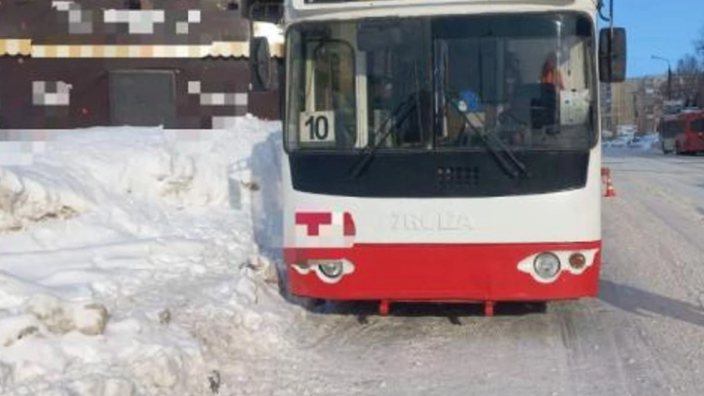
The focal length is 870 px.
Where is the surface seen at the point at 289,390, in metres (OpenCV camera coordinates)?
(-0.40, 1.22, 5.56)

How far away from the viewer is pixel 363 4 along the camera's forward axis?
6.80 m

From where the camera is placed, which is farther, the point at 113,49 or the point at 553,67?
the point at 113,49

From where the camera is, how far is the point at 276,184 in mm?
11916

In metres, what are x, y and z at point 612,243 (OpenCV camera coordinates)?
(3.58, 0.63, 11.67)

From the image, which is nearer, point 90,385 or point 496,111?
point 90,385

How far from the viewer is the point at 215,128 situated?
46.6ft

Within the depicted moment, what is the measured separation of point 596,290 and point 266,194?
5.82 meters

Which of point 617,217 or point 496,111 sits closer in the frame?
point 496,111

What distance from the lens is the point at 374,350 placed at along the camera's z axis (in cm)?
653

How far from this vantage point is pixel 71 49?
570 inches

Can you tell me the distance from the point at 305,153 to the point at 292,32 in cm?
101

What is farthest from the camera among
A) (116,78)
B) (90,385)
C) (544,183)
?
(116,78)

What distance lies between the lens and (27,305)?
565 centimetres

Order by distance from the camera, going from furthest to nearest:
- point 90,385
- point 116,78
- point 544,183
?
point 116,78 → point 544,183 → point 90,385

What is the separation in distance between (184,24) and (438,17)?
874 centimetres

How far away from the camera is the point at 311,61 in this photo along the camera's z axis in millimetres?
6988

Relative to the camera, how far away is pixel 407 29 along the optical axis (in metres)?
6.72

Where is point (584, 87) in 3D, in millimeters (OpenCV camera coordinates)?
(1793, -858, 6564)

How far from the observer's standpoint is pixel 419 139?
6.59 m

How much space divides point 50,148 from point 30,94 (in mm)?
4843

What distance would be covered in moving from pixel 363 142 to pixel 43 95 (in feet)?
31.4

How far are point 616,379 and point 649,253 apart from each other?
559cm
